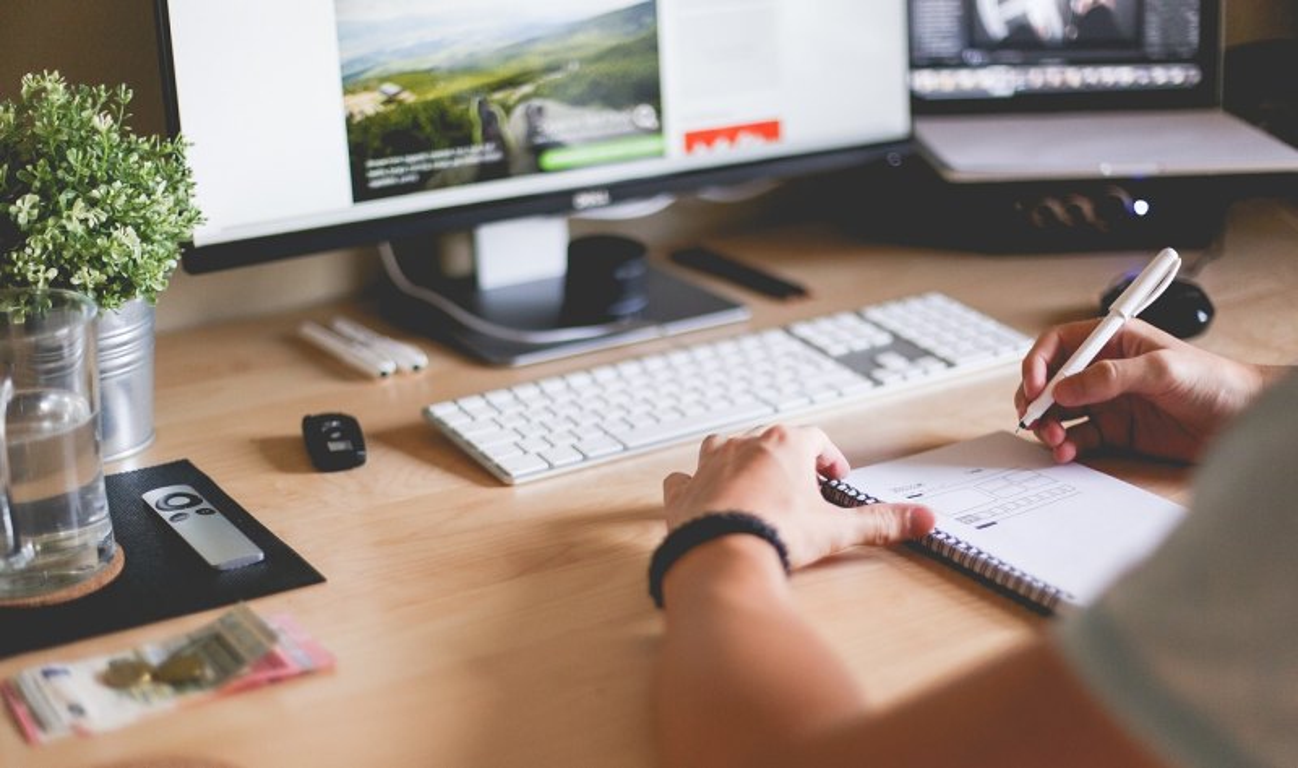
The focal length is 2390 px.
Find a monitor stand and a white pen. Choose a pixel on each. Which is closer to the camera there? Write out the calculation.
Monitor stand: at (526, 296), depth ≈ 164.1 cm
White pen: at (1110, 325), depth ≈ 139.2 cm
Comparison: 139.2 < 164.1
Closer to the camera: white pen
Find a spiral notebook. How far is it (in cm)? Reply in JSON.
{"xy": [1021, 517], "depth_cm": 129.7}
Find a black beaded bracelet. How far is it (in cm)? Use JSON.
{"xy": [706, 535], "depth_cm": 120.0}
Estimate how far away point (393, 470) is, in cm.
140.0
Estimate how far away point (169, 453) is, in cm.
142.3
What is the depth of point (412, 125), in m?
1.511
